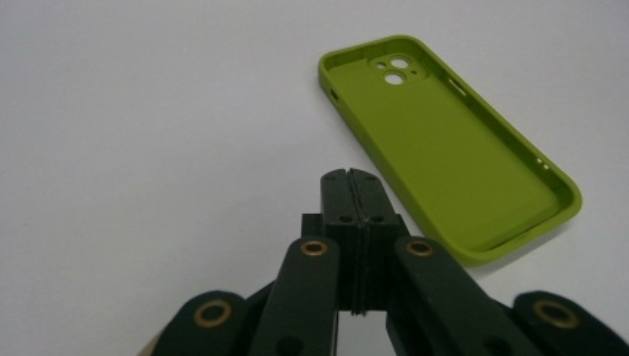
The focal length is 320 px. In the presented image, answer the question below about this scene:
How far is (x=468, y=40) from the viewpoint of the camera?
239mm

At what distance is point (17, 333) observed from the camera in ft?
0.408

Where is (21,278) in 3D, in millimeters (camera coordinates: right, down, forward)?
(-125, 43, 136)

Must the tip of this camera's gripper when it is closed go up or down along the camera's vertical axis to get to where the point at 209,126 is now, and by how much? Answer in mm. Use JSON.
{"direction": "up", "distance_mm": 36}

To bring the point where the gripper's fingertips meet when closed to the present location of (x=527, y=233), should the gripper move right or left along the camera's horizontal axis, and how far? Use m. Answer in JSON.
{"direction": "right", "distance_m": 0.084}

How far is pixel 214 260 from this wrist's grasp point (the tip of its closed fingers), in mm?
69

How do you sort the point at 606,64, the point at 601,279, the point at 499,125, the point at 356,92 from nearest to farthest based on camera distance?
the point at 601,279 < the point at 499,125 < the point at 356,92 < the point at 606,64

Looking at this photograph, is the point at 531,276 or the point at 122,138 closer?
the point at 531,276

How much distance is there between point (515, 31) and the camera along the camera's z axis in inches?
9.69

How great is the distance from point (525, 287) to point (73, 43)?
0.319 meters

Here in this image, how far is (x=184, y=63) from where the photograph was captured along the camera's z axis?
22.2 centimetres

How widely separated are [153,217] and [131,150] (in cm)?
4.8

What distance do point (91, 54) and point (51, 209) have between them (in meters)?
0.130

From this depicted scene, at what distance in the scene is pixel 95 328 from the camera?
125mm

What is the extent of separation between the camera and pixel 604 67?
221mm

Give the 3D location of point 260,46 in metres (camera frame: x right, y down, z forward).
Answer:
(-0.039, -0.095, 0.233)

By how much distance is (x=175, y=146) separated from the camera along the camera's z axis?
0.179m

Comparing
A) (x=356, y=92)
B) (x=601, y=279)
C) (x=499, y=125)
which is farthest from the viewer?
(x=356, y=92)

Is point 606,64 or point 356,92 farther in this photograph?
point 606,64

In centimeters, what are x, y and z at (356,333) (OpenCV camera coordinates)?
(1.7, 6.1, 12.5)

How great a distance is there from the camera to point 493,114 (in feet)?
0.595

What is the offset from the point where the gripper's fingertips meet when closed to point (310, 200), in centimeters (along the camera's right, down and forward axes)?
(-1.2, 0.5, 4.6)

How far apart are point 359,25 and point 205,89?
130 mm

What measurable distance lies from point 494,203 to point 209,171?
0.476 feet

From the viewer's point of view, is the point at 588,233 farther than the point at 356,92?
No

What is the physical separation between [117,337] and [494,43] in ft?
0.945

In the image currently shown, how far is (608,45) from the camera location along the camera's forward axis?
0.777 feet
